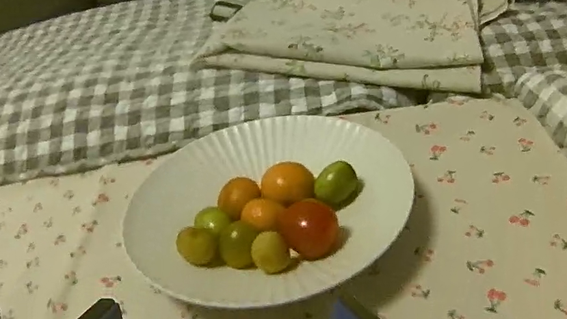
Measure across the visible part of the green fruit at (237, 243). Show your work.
Real size ≈ 3.1 cm
Edge pixels: (233, 267), (241, 221)
Apparent size = √((241 - 233)² + (267 - 221)²) = 47 px
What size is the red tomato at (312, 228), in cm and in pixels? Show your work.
Real size ≈ 3.9 cm
Edge pixels: (289, 206), (332, 248)
Apparent size = √((332 - 289)² + (248 - 206)²) = 60 px
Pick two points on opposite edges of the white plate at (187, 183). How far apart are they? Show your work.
Real size ≈ 20.6 cm
Edge pixels: (124, 243), (413, 181)
Apparent size = √((413 - 124)² + (243 - 181)²) = 296 px
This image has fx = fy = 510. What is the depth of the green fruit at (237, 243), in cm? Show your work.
Depth = focal length × real size / apparent size = 510 × 3.1 / 47 = 33.6 cm
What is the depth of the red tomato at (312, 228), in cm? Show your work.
Depth = focal length × real size / apparent size = 510 × 3.9 / 60 = 33.1 cm
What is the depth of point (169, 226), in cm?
38.3
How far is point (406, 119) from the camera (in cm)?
43.2
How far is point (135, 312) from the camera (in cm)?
35.0
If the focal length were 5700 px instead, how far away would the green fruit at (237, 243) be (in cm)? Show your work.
Depth = focal length × real size / apparent size = 5700 × 3.1 / 47 = 376.0 cm
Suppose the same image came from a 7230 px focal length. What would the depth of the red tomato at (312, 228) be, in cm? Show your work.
Depth = focal length × real size / apparent size = 7230 × 3.9 / 60 = 469.9 cm
